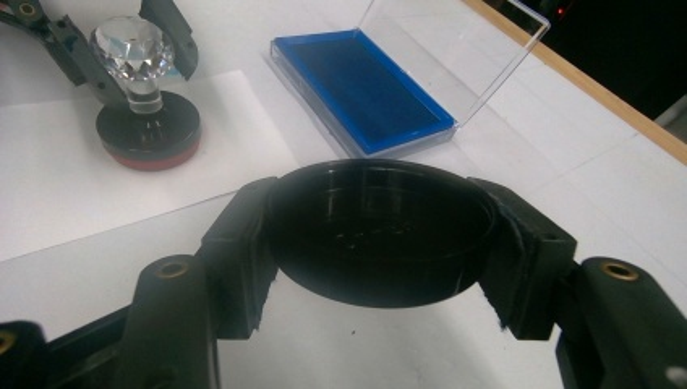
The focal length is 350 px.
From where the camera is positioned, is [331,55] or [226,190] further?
[331,55]

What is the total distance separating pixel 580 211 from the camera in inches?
9.98

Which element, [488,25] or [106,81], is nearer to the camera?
[106,81]

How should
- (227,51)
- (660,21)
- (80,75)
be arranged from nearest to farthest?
(80,75)
(227,51)
(660,21)

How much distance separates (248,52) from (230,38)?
24 millimetres

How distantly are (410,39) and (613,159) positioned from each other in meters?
0.209

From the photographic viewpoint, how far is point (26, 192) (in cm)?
17.0

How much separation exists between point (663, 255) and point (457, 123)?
169 millimetres

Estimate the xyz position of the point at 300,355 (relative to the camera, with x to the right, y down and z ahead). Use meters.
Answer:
(-0.018, 0.070, 0.152)

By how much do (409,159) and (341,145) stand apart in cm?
4.9

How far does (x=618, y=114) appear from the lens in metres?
0.399

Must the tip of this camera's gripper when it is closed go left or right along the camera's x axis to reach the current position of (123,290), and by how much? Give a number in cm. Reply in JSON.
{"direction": "left", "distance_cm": 10.4}

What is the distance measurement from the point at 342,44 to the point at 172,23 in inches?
6.16

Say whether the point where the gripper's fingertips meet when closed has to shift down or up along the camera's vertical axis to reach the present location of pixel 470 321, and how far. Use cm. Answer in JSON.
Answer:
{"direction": "down", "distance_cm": 5.9}

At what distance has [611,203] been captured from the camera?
0.878ft

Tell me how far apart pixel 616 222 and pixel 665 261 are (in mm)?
36

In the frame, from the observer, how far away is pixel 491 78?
258 mm

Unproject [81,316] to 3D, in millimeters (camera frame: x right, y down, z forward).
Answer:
(-106, 50, 142)

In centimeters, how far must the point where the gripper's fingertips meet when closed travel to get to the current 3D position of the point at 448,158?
16.3

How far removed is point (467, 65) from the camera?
0.279m

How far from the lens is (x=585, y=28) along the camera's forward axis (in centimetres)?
152.0

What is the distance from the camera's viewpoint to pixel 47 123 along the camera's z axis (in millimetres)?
198

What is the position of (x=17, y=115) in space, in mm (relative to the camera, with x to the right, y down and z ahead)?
(-183, -44, 197)

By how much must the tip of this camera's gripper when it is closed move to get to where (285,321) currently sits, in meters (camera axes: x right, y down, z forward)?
(-0.035, 0.051, 0.047)

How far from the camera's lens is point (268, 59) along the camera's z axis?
28.4 centimetres

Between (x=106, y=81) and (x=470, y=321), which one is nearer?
(x=106, y=81)

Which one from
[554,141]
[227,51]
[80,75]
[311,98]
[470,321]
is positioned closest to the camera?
[80,75]
